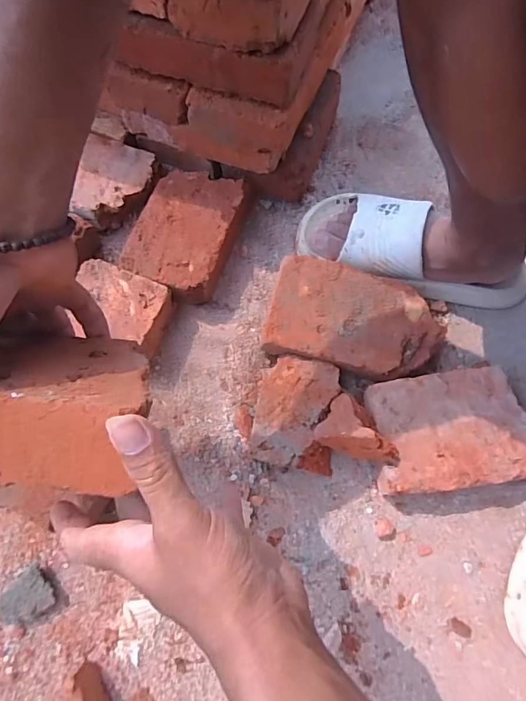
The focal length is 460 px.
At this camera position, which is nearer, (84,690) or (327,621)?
(84,690)

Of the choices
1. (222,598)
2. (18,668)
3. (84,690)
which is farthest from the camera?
(18,668)

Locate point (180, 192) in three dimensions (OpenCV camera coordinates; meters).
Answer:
(-0.095, -0.187, 0.514)

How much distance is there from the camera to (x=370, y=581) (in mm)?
470

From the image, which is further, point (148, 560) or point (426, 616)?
point (426, 616)

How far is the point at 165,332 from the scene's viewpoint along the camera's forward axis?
52.3 centimetres

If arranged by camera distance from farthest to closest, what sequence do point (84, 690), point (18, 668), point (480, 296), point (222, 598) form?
point (480, 296) > point (18, 668) > point (84, 690) > point (222, 598)

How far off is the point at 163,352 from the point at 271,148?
251mm

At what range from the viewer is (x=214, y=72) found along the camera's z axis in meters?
0.395

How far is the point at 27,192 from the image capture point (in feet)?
0.707

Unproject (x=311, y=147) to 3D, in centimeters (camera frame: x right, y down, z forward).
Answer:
(5.9, -24.7, 51.7)

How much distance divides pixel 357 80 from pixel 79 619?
0.714m

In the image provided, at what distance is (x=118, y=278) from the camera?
48.7cm

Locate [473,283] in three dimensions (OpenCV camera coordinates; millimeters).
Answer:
(241, -80, 504)

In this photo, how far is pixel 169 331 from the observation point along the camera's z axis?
0.524 m

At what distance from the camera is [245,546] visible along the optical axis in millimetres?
234

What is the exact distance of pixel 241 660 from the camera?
0.219 metres

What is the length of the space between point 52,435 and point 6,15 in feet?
0.625

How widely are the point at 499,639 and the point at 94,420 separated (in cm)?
43.5

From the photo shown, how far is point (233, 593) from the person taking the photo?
22.2 centimetres

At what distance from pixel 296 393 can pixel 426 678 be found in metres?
0.276

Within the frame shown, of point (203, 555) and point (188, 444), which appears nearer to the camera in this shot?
point (203, 555)

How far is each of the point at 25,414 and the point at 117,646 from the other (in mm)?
317
